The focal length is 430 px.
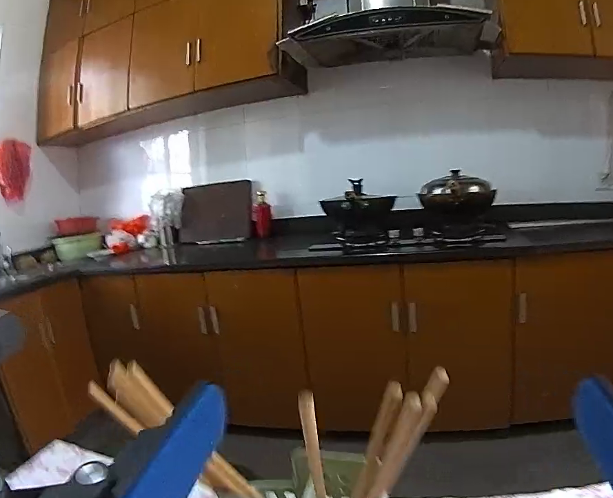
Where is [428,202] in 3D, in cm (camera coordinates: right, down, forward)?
(45.4, -17.8, 154.6)

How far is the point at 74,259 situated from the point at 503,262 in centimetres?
212.9

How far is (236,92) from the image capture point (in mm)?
1826

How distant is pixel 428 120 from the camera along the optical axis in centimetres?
181.0

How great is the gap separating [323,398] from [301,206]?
915mm

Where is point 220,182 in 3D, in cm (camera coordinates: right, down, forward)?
(-45.4, -34.1, 216.5)

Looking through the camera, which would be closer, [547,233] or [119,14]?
[547,233]

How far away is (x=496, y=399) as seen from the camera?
1346 mm

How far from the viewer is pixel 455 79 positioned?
5.737ft

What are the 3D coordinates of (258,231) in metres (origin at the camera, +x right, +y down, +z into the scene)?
(-0.233, -0.082, 2.038)

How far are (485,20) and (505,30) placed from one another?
10.7 centimetres

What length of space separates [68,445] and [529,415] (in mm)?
1450

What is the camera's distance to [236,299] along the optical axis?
157.5 centimetres

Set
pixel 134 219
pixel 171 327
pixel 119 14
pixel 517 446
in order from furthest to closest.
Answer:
pixel 134 219 > pixel 119 14 > pixel 171 327 > pixel 517 446

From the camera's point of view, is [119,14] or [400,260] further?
[119,14]

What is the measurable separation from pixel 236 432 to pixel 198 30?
5.756 ft

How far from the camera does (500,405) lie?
134.4cm

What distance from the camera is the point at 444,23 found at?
1359mm

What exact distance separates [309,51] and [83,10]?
1431mm

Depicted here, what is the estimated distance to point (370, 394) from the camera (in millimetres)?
1479

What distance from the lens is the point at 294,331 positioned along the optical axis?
1.52m

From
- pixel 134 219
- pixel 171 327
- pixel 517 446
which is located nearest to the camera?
pixel 517 446

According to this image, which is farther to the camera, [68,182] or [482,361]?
[68,182]
